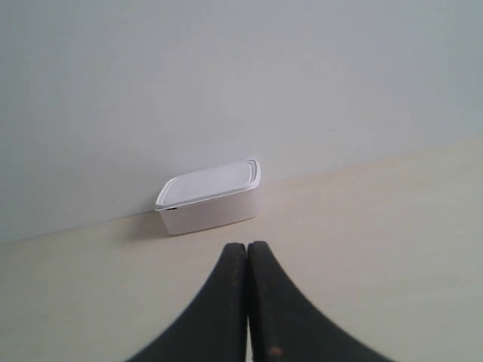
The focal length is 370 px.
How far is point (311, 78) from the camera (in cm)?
66.8
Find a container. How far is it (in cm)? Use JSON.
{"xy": [216, 196], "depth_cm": 61.4}
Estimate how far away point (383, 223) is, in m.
0.529
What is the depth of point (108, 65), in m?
0.673
